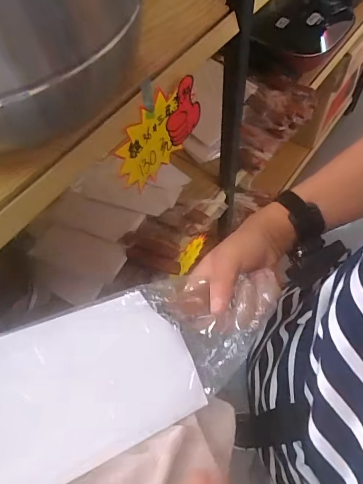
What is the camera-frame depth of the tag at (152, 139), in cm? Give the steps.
Opposite edges: (193, 78), (122, 177)
Physical span parallel to the image plane: about 16.2 cm
Apparent span = sqrt((193 - 122)^2 + (177 - 78)^2) = 122 px
Focal length: about 370 px
Distance from the camera = focal length * physical span / apparent span = 370 * 16.2 / 122 = 49.1 cm
